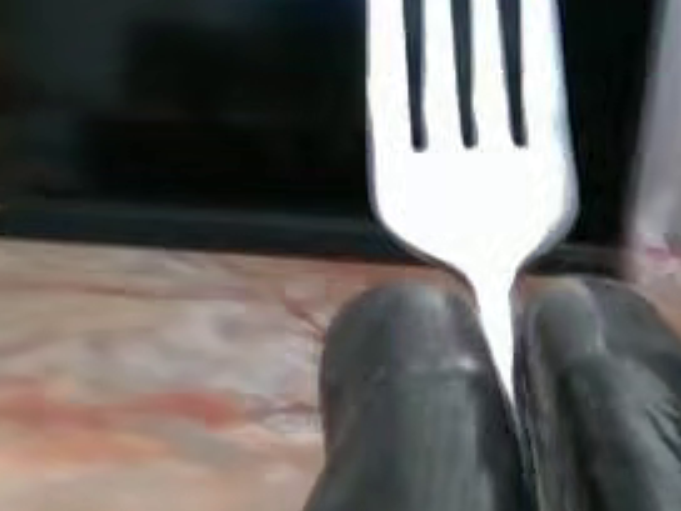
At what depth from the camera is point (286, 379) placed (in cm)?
63.0

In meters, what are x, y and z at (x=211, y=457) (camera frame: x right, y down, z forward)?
(-0.067, 0.104, 0.511)

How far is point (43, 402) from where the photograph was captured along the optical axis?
22.61 inches

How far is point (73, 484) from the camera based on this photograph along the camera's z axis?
476mm

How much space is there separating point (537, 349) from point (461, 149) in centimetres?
4.2

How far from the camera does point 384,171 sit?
0.124m

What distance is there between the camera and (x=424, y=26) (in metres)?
0.136

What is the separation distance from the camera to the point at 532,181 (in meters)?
0.122

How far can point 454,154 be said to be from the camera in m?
0.125

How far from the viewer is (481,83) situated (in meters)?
0.129

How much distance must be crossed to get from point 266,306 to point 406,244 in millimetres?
679

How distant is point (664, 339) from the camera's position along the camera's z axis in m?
0.085

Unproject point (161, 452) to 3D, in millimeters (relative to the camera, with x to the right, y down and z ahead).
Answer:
(-93, 102, 515)

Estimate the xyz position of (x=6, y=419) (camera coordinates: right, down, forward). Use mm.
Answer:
(-183, 90, 548)
